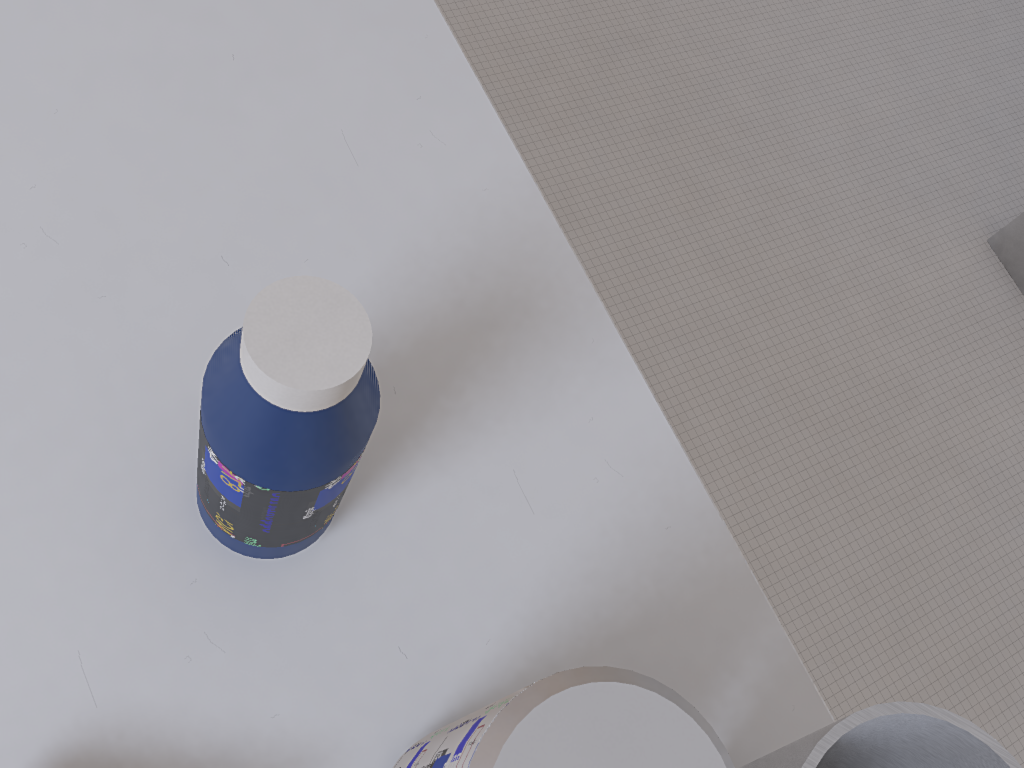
which farther the spot at pixel <259, 439> or the spot at pixel <242, 534>: spot at pixel <242, 534>
depth at the bottle seen at <285, 417> (inches): 10.0
distance from camera to the spot at pixel <977, 744> (inches): 11.0
estimated depth of the spot at pixel <751, 460> (inches): 53.3
the spot at pixel <726, 370> depth (from camera) (inches): 55.1
estimated depth of the spot at pixel <548, 661> (inches): 14.0
